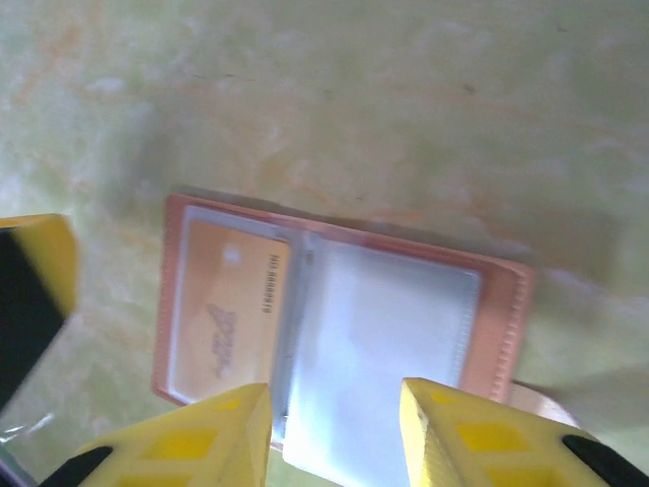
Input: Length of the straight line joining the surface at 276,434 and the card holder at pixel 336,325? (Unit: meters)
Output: About 0.061 m.
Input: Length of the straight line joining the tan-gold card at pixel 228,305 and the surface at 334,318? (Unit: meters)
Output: About 0.050 m.
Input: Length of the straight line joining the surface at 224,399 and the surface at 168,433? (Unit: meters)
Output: About 0.014 m.
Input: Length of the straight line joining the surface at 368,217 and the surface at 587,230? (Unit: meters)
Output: About 0.073 m.
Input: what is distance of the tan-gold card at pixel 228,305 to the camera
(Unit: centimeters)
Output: About 17.5 cm.
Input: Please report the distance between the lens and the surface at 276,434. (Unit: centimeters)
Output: About 17.4 cm.
